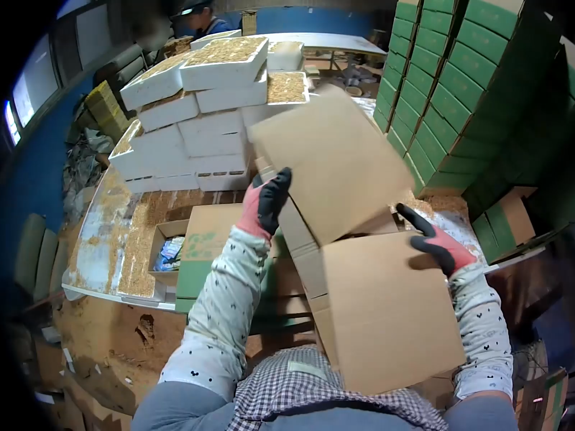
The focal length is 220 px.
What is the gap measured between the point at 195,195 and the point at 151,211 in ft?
0.66

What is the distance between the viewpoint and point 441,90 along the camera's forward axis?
51.4 centimetres

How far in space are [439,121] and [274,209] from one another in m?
0.65

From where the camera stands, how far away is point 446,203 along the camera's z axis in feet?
2.51

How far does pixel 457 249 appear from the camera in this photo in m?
0.27

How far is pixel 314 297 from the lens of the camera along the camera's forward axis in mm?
353

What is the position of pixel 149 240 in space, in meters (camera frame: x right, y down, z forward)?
(-0.478, 0.080, 0.646)

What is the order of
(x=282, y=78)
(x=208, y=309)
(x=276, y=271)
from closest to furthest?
1. (x=208, y=309)
2. (x=276, y=271)
3. (x=282, y=78)

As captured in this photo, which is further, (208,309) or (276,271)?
(276,271)

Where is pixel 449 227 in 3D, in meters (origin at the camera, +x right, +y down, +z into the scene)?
(0.640, 0.047, 0.712)

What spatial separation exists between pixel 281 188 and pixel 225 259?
0.468ft

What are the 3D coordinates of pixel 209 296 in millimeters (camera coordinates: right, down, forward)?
(-122, 119, 305)

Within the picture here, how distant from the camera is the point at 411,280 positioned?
27.6 centimetres

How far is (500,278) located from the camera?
4.210 feet

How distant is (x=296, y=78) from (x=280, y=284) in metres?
0.61

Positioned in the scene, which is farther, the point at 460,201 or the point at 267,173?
the point at 460,201

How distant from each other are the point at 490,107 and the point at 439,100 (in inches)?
7.84

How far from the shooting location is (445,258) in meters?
0.27

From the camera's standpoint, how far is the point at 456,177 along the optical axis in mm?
652

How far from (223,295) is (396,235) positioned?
11.29 inches

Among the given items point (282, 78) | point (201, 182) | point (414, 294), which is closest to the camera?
point (414, 294)

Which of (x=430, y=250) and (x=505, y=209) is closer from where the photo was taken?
(x=430, y=250)

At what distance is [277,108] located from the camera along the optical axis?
0.54m
